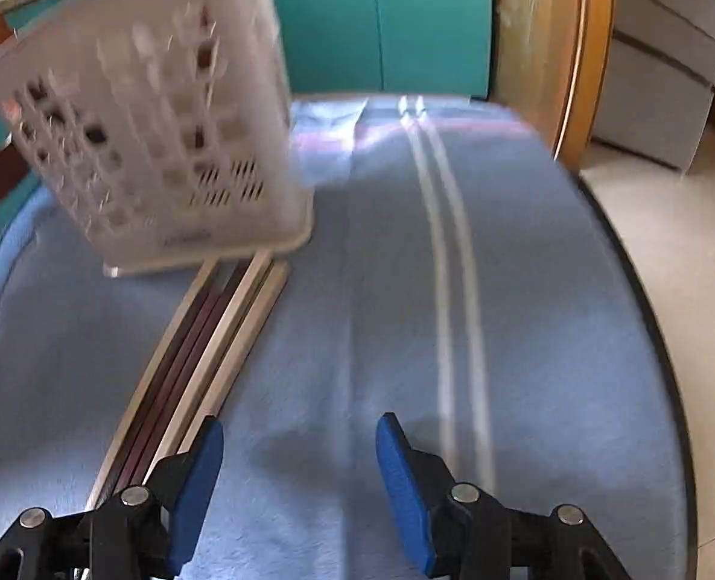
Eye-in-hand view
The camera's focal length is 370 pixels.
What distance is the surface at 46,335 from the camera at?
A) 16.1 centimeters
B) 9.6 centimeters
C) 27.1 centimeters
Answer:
A
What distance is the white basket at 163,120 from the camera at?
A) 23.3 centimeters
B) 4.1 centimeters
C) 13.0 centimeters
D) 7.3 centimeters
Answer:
C
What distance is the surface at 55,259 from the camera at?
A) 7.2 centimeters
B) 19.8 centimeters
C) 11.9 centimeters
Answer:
B
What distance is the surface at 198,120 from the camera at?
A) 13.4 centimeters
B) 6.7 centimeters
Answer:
A
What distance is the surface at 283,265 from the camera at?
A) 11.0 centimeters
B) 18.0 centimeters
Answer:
B
